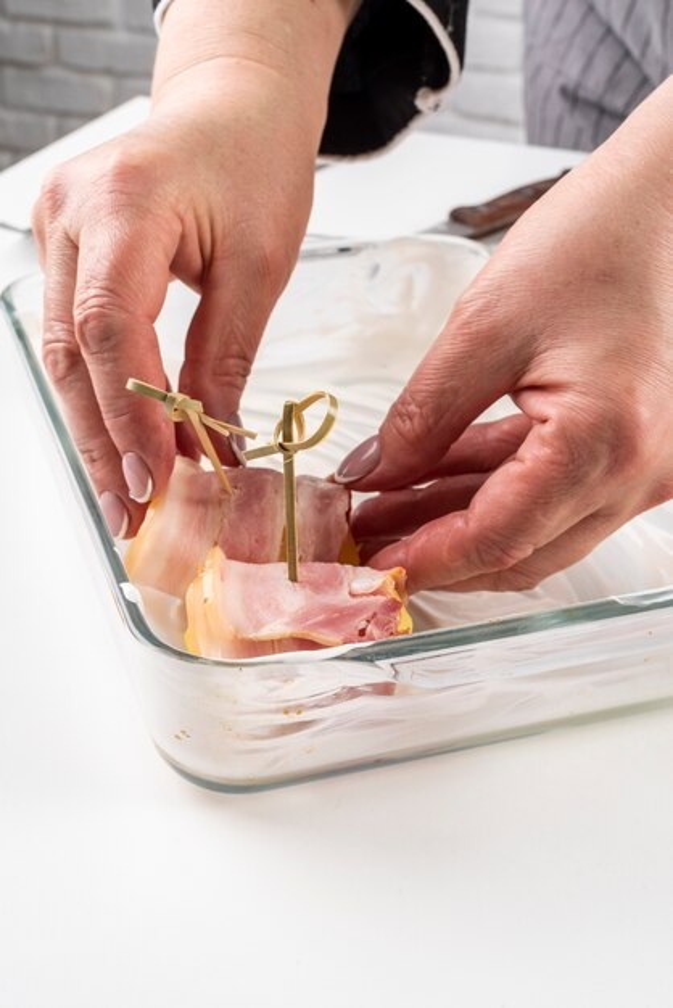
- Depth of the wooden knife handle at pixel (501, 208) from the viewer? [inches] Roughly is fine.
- 31 inches
